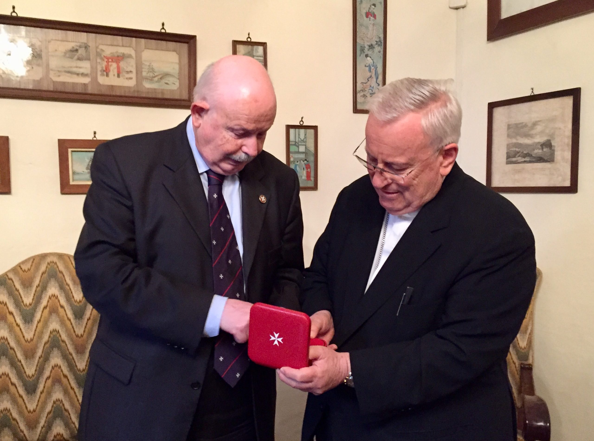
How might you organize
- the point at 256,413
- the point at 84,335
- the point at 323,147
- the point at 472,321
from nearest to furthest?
the point at 472,321
the point at 256,413
the point at 84,335
the point at 323,147

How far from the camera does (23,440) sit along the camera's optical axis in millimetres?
1982

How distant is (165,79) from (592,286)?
2.40 meters

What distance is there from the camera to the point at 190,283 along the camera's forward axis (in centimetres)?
133

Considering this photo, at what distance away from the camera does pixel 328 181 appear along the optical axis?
8.84 feet

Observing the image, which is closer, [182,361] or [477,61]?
[182,361]

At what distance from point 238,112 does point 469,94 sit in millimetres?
2033

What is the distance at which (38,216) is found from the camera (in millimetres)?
2162

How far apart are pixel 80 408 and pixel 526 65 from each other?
9.20 ft

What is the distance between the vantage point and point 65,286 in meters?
2.04

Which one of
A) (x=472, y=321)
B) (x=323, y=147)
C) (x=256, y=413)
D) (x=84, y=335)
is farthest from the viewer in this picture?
(x=323, y=147)

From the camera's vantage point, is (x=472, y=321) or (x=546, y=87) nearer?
(x=472, y=321)

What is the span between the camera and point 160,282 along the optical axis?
1259mm

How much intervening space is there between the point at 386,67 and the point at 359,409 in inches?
84.4

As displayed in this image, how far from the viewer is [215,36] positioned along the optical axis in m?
2.38

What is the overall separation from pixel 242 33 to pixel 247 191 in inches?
52.4

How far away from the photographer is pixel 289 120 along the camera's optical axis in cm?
256

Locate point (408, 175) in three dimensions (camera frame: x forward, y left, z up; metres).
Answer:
(1.31, -0.33, 0.13)

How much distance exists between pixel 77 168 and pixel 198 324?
4.45ft

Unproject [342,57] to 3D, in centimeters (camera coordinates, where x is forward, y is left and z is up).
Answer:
(266, -27, 98)

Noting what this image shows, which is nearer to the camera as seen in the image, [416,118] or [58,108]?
[416,118]

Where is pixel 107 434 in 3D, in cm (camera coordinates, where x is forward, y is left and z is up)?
(136, 58, -66)

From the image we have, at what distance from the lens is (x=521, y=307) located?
4.14 ft
